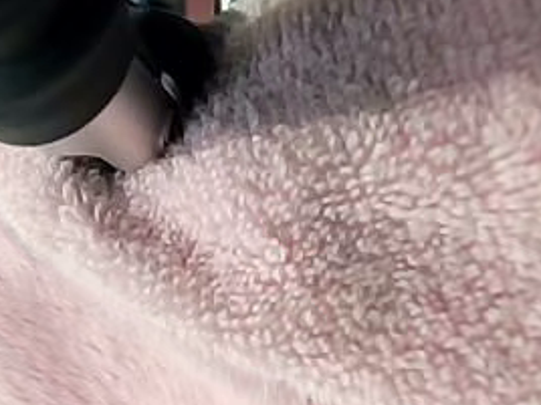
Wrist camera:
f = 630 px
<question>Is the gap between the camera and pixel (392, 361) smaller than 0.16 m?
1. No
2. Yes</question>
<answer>2</answer>
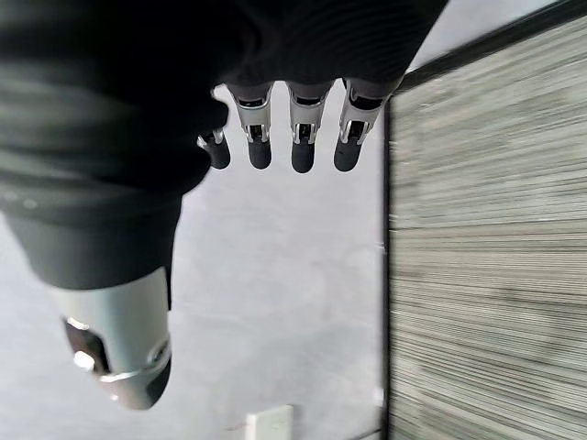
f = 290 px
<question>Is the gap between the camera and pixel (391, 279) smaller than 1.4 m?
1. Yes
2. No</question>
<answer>1</answer>
